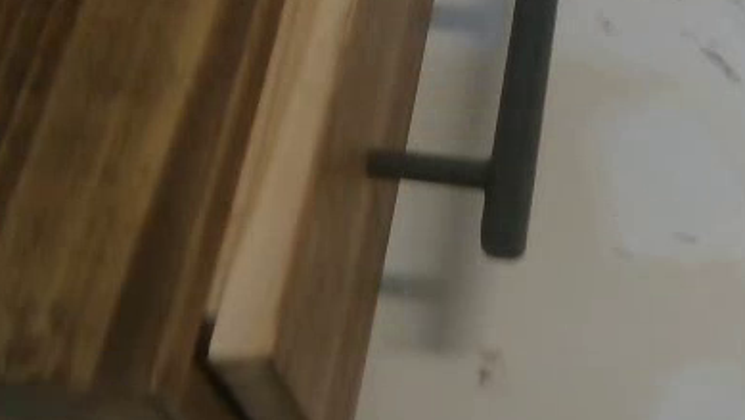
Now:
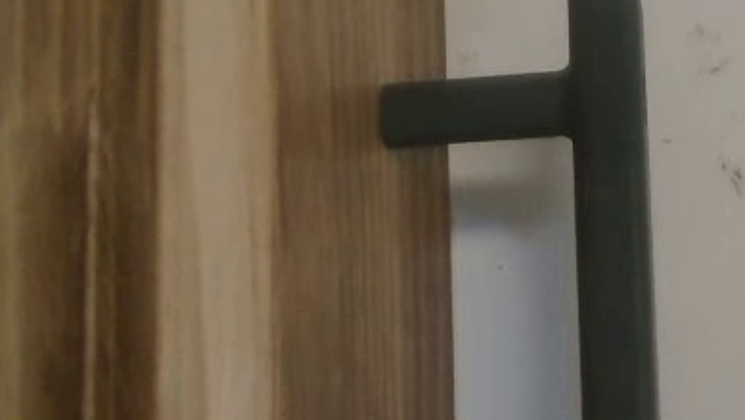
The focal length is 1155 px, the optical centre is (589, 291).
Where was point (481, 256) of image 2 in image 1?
[444, 41]
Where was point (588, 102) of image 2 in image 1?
out of view
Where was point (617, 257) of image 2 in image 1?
out of view
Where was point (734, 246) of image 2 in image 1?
[600, 57]
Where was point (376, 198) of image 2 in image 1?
out of view
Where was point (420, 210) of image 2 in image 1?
out of view
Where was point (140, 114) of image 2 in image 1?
out of view
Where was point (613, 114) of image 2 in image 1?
out of view
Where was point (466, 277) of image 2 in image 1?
[432, 50]
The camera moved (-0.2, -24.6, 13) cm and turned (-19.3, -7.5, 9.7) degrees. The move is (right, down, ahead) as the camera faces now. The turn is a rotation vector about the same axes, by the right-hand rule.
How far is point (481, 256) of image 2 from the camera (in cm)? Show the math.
In image 1: (444, 41)
Lens distortion: small
Corrected for the turn = (444, 41) rotated by (19.3, 7.5, -9.7) degrees = (506, -389)
Shift in y = -389 − 256 = -645 px
Pixels from centre = -389 − 291 = -680 px
Depth = (focal length × move down − pixels from centre × move ahead) / shift = (1155 × (-24.6) − (-680) × 13) / (-645) = (-28413 − (-8840)) / (-645) = -19573 / (-645) = 30.3 cm
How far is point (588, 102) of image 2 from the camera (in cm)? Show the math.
In image 1: out of view, so can't triangulate
Depth ≈ 23.3 cm
